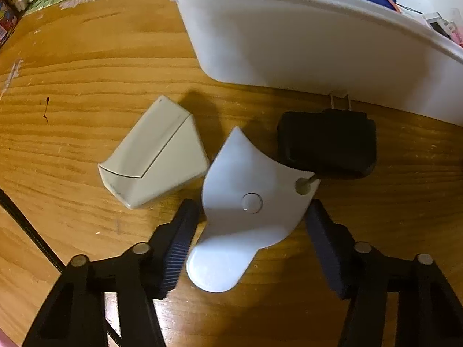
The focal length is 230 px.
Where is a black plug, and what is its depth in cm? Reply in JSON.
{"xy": [331, 141], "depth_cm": 11.5}
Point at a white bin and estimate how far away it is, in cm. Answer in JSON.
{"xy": [264, 32], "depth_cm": 8.8}
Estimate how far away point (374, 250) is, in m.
0.07
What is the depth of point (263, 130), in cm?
13.8
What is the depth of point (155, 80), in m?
0.14
